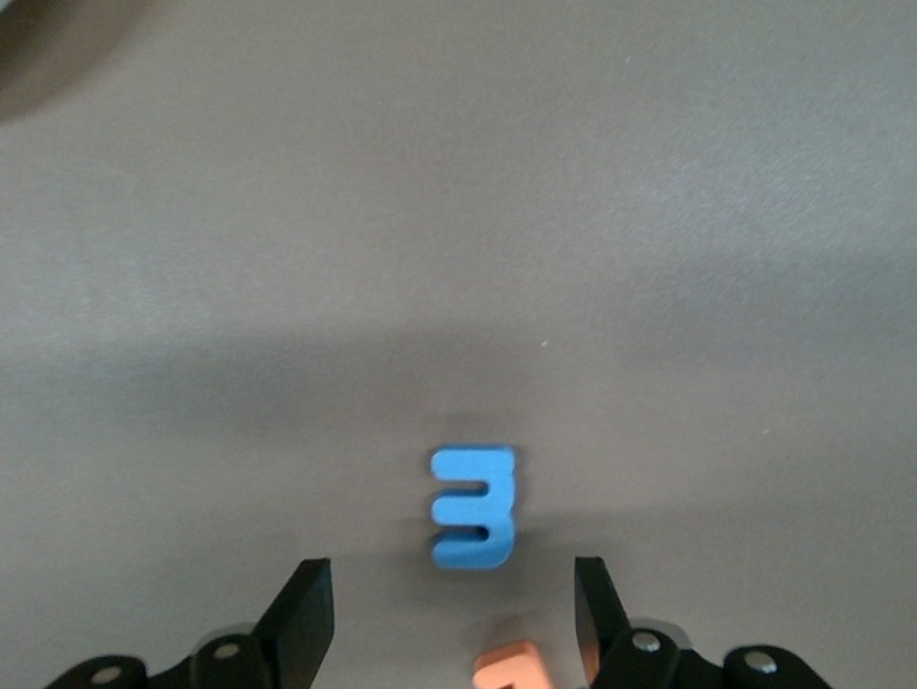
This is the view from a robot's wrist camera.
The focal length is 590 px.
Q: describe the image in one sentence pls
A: A wrist camera view of a plain gray surface with a blue m-shaped piece lying on its side, part of an orange piece at the bottom edge, and two black gripper fingers at the bottom.
Q: Project the fingertip-to-orange letter at (517, 683) vector onto the approach axis: how long is it? In cm, please. Number only.
A: 1.1
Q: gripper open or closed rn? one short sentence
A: The gripper is open.
Q: The orange letter at (517, 683) - up or down from the gripper axis in the wrist image?
A: down
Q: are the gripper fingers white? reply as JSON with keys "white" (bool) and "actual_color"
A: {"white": false, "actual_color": "black"}
